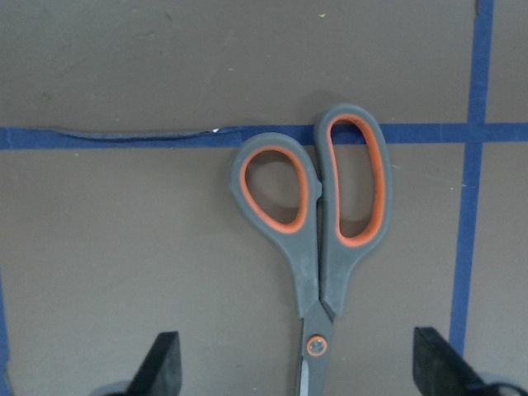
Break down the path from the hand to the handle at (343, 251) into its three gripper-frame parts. Right by 2.6 cm, up by 2.9 cm, forward by 3.2 cm.
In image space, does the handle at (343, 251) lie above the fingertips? Yes.
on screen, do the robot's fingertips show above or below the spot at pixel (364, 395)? Above.
